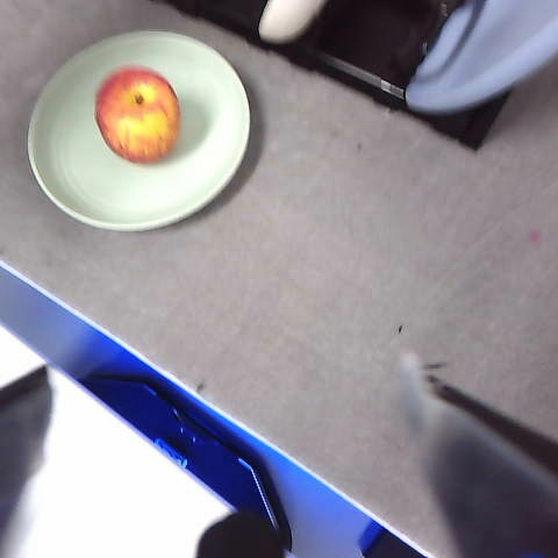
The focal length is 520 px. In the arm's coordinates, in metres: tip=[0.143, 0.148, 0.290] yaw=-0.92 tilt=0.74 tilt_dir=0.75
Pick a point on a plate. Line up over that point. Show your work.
Plate: at (188, 129)
Where the gripper would land: (260, 442)
Gap right in the picture ≈ -0.064 m
Gap up in the picture ≈ 0.275 m
Picture right, in the arm's axes = (cos(yaw), sin(yaw)) = (cos(-0.92), sin(-0.92)) = (0.606, -0.796)
Picture up, in the arm's axes = (-sin(yaw), cos(yaw)) = (0.796, 0.606)
Move = gap right · picture right + gap up · picture up = -0.064 · (0.606, -0.796) + 0.275 · (0.796, 0.606) = (0.180, 0.218) m
New position = tip + move = (0.143, 0.148) + (0.180, 0.218) = (0.323, 0.366) m
Length of the move = √(0.180² + 0.218²) = 0.283 m
Lined up before the move (within 0.02 m)? 0.283 ≥ 0.02, so no
